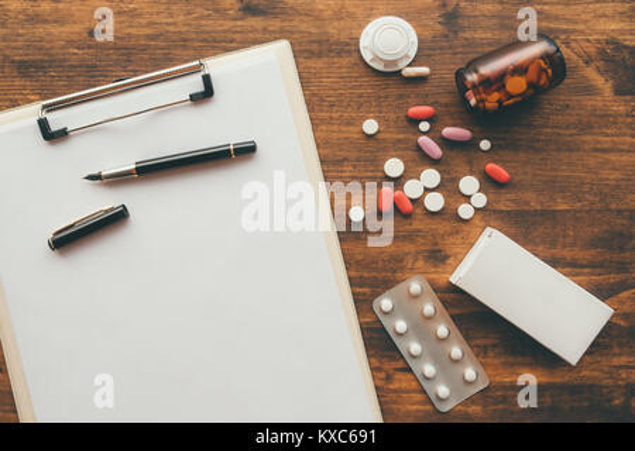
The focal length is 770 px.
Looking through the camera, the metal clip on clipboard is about 19 inches away.
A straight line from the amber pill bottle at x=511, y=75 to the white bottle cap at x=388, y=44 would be 3 inches long.
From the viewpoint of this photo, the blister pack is 19 inches away.
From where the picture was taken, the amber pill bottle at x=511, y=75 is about 19 inches away.
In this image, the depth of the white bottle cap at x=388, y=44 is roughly 19 inches.
